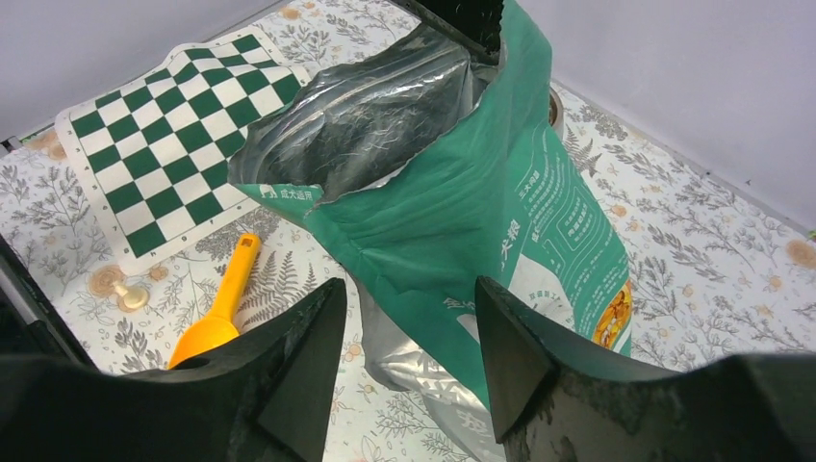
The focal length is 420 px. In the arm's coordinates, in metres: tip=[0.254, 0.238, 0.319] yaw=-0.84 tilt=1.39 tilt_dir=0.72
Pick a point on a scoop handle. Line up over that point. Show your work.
Scoop handle: pixel (236, 276)
Going straight down, the gripper lands at: (409, 286)
Gap right in the image ≈ -0.181 m
Gap up in the image ≈ 0.125 m
Image right, in the arm's axes = (cos(yaw), sin(yaw)) = (cos(-0.84), sin(-0.84)) = (0.667, -0.745)
Image up, in the arm's axes = (-sin(yaw), cos(yaw)) = (0.745, 0.667)
Move = gap right · image right + gap up · image up = -0.181 · (0.667, -0.745) + 0.125 · (0.745, 0.667) = (-0.028, 0.218) m
Goal = tip + move = (0.254, 0.238) + (-0.028, 0.218) = (0.226, 0.456) m
Length of the move = √((-0.028)² + 0.218²) = 0.220 m
Lined up before moving (within 0.02 m)? 0.220 ≥ 0.02, so no
